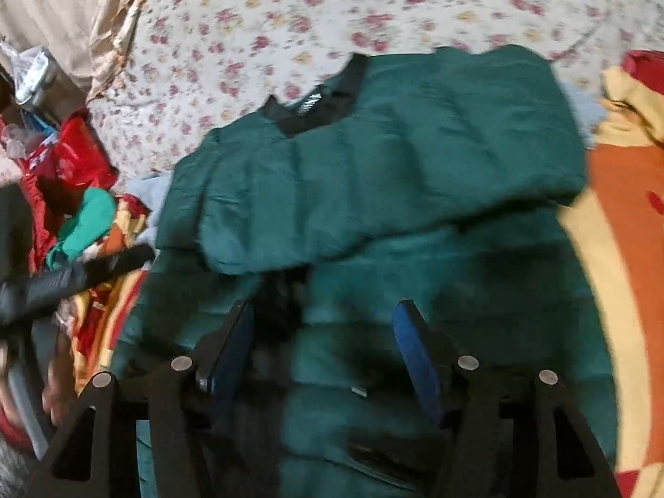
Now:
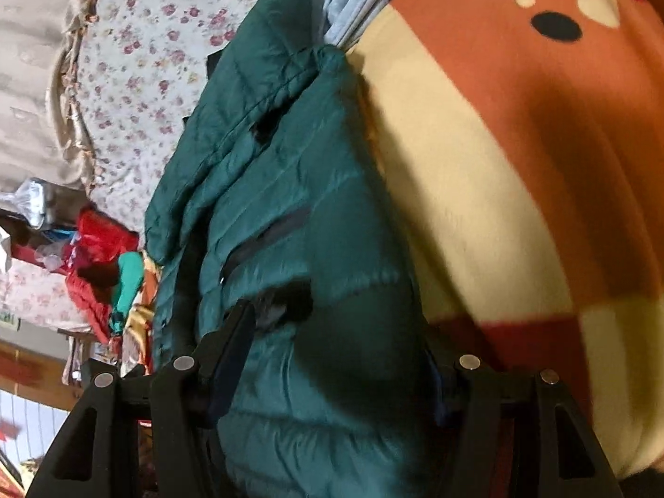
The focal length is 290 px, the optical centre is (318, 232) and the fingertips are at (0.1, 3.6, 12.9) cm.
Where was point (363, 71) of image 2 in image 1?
[573, 230]
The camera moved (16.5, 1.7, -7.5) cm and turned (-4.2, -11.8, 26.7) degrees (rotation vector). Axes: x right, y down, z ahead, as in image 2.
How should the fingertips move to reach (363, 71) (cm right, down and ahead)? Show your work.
In image 1: (573, 230)
Lens distortion: too large to triangulate
Depth ≈ 20.3 cm
Right of the camera ≈ 3.6 cm
Down from the camera ≈ -12.8 cm
Offset = (right, down, depth) - fingertips = (3.6, -12.8, 20.3) - (0.1, 3.6, 12.9) = (3.5, -16.4, 7.4) cm
Would the fingertips close on that exact spot? no
